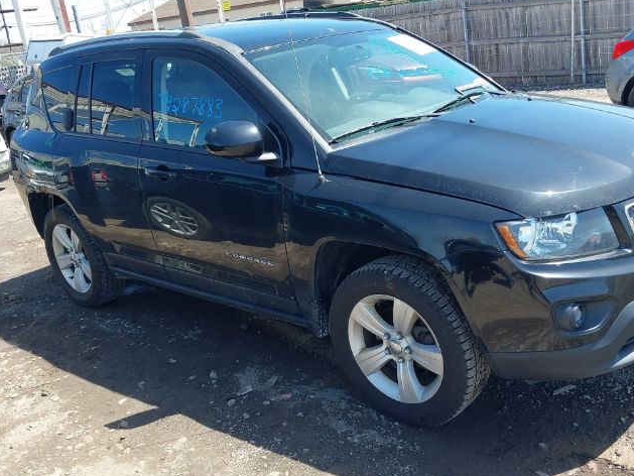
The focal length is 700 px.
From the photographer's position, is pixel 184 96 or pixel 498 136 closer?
pixel 498 136

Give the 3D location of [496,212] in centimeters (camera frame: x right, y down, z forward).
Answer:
(74, -11, 287)

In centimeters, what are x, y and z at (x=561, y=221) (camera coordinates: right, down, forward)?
(101, -7, 284)

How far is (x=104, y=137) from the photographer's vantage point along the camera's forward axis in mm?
4793

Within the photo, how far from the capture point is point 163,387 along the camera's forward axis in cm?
427

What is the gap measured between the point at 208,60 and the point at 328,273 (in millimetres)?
1434

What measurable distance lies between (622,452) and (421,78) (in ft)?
7.78

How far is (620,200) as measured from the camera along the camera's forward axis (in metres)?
2.91

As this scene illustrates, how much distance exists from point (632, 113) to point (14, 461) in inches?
150

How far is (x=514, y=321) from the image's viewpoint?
2.89 metres

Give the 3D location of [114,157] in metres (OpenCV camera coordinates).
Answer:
(-1.31, -0.52, 4.65)

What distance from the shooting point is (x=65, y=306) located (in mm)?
5838

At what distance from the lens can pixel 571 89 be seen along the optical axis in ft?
44.8

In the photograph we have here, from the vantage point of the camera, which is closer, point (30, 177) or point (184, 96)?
point (184, 96)

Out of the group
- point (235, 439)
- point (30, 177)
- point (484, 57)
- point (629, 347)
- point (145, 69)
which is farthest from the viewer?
point (484, 57)

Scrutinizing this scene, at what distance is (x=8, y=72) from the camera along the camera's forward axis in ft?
86.2

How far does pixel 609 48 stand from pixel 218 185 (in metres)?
12.3

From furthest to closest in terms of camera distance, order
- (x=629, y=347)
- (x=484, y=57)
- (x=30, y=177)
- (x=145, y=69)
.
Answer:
(x=484, y=57) → (x=30, y=177) → (x=145, y=69) → (x=629, y=347)

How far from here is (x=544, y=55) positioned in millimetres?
14693

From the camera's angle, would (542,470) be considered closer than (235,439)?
Yes

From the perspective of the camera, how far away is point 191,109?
4.18 metres

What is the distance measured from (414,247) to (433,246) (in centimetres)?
10

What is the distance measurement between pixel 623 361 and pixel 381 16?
1633 cm
